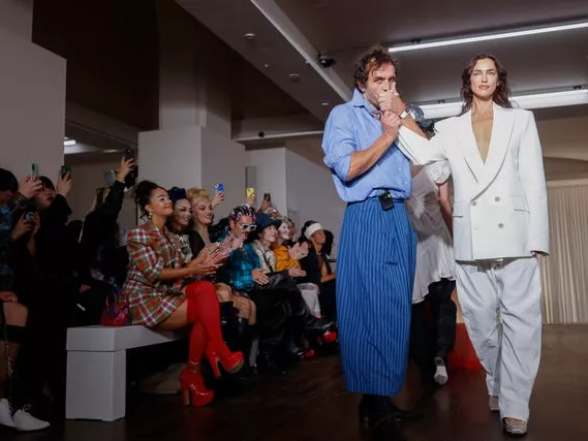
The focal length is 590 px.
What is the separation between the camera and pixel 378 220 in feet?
7.03

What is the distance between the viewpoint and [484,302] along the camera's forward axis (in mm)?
2248

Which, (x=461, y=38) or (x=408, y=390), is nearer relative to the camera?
(x=408, y=390)

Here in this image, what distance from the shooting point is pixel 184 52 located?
231 inches

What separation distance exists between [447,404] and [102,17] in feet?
15.7

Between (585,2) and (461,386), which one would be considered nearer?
(461,386)

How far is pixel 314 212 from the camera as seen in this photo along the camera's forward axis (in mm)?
7561

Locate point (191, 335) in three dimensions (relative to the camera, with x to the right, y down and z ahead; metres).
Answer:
(-0.52, 0.59, 3.00)

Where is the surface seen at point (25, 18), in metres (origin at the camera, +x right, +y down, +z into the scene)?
(-1.62, -1.23, 3.57)

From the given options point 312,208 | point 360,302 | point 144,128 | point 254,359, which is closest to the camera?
point 360,302

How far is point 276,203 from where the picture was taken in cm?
667

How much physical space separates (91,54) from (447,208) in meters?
5.09

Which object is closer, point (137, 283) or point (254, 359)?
point (137, 283)

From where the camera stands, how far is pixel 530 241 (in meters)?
2.10

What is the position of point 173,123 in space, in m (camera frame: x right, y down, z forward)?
(-1.24, -1.00, 6.04)

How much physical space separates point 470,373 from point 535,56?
3.66 meters

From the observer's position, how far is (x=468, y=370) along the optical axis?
385cm

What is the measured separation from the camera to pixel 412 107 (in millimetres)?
2480

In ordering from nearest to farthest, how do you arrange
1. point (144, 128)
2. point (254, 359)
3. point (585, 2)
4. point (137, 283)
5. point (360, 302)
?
point (360, 302), point (137, 283), point (254, 359), point (585, 2), point (144, 128)

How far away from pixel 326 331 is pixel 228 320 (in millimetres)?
1440

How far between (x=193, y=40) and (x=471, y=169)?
431cm

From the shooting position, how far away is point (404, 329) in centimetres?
211

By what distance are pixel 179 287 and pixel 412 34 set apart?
3504 millimetres
